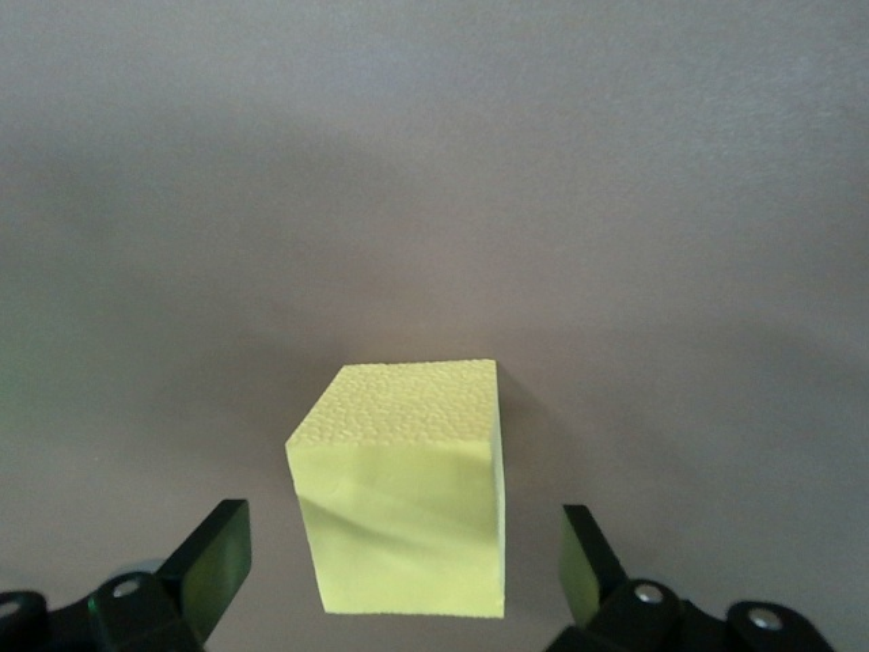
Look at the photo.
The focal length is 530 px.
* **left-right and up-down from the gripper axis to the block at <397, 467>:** Left by 0 centimeters, up by 3 centimeters
